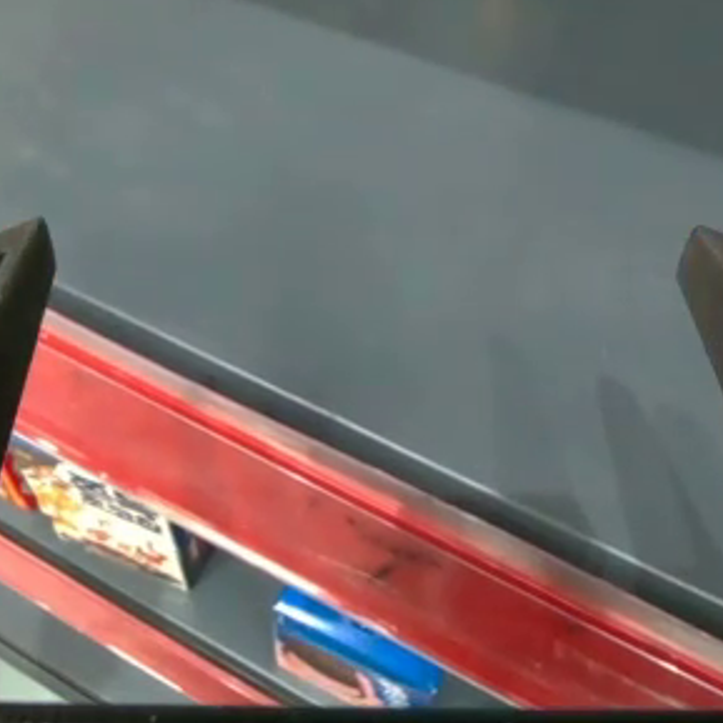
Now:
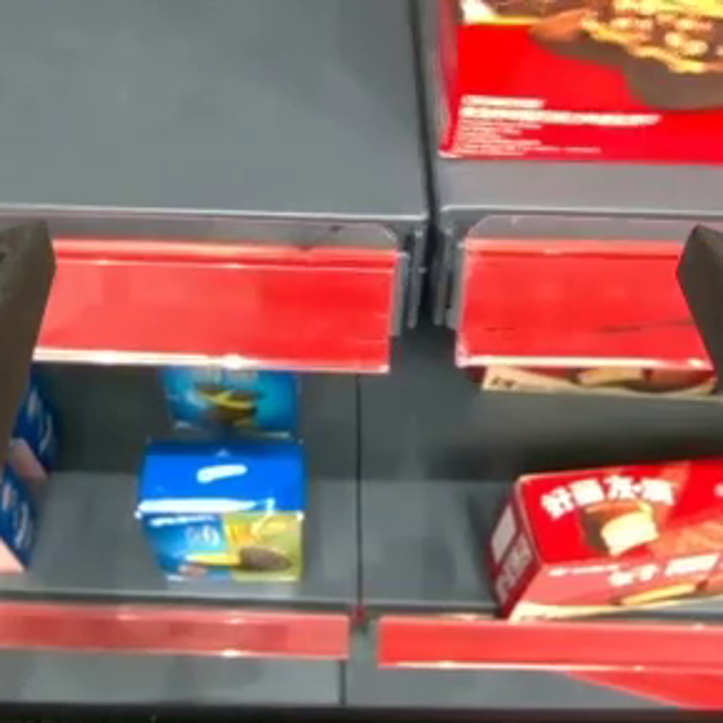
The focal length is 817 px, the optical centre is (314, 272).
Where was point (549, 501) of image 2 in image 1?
out of view
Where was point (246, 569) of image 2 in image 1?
out of view
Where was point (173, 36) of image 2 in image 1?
out of view
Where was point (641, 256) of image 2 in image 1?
out of view
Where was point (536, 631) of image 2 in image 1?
out of view
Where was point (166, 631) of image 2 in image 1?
out of view
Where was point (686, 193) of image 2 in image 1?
out of view
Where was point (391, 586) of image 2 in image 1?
out of view
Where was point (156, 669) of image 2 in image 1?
out of view
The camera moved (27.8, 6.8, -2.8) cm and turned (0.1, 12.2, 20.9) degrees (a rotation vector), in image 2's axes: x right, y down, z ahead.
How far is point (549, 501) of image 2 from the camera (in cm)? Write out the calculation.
Same point in image 1: out of view, so can't triangulate
Estimated depth ≈ 48.0 cm
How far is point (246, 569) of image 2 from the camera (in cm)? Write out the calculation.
Same point in image 1: out of view, so can't triangulate
Estimated depth ≈ 53.2 cm
